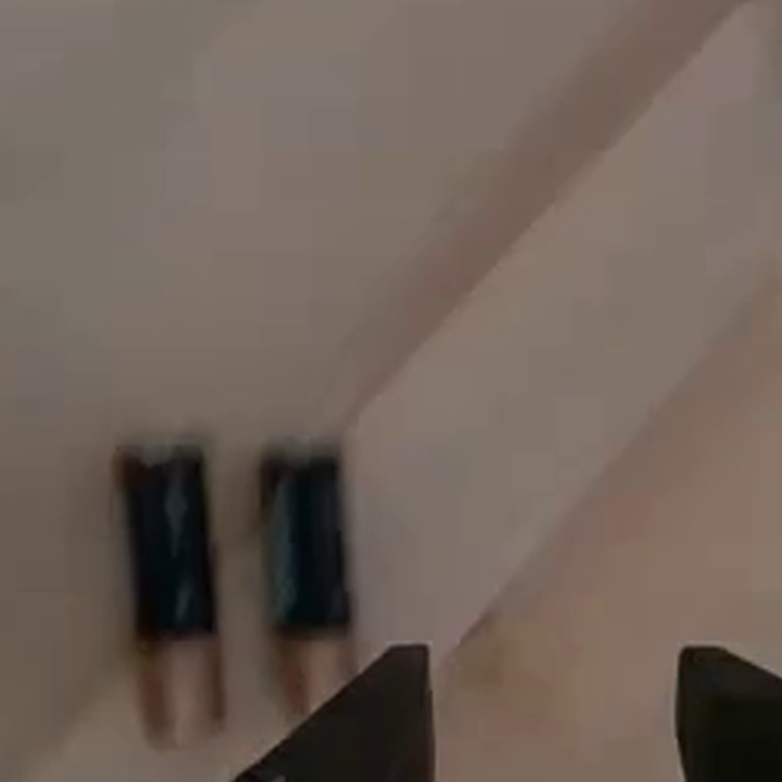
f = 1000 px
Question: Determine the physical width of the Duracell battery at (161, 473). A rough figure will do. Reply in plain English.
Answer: The true width of the Duracell battery at (161, 473) is 14mm.

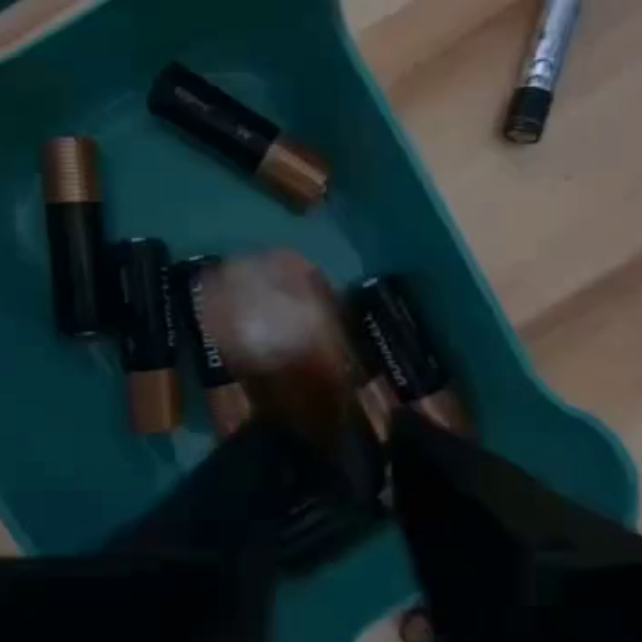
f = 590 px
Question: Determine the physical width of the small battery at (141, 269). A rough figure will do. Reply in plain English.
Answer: The true width of the small battery at (141, 269) is 15mm.

